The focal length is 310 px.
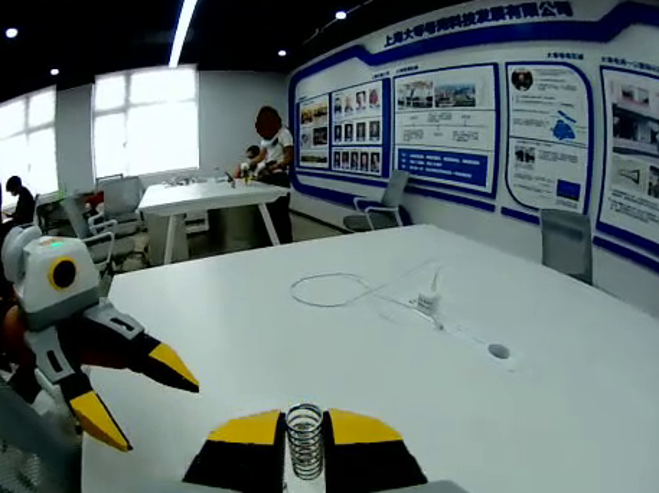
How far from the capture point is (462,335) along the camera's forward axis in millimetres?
480

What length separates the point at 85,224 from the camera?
6.803 feet

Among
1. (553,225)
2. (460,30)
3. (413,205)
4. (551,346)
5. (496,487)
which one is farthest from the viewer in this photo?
(413,205)

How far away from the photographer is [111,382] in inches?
12.40

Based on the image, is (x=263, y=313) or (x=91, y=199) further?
(x=91, y=199)

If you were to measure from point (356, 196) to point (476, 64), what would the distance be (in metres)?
2.13

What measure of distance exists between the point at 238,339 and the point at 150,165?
14.620 ft

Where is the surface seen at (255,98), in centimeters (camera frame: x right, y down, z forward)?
(-115.9, -245.8, 448.6)

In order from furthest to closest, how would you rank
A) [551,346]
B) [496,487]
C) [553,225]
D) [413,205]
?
[413,205] → [553,225] → [551,346] → [496,487]

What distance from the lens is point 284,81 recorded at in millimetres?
4660

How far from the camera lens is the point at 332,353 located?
43.4cm

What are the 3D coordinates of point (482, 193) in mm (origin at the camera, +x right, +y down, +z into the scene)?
(1227, -435, 2198)

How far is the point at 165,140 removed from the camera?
12.778 ft

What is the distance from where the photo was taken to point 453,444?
0.26 m

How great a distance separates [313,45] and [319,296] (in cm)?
437.7

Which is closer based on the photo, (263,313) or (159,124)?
(263,313)

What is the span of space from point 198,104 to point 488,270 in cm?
466.0

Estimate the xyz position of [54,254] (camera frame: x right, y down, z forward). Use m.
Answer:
(-0.209, 0.001, 0.161)

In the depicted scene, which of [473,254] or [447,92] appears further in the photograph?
[447,92]

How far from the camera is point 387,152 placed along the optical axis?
3052 millimetres

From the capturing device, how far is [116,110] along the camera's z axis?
3.36 metres

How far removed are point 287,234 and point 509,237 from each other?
1957mm

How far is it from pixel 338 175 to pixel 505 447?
12.657 feet
